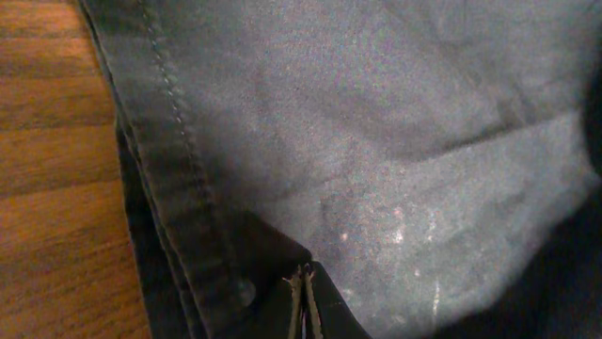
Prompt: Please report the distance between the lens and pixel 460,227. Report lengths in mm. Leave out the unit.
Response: 125

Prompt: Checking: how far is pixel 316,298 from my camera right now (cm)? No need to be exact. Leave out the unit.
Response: 7

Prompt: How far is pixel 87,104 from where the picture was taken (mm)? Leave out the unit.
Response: 78

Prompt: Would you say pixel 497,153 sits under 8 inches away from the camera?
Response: Yep

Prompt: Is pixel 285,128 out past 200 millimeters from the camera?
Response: Nope

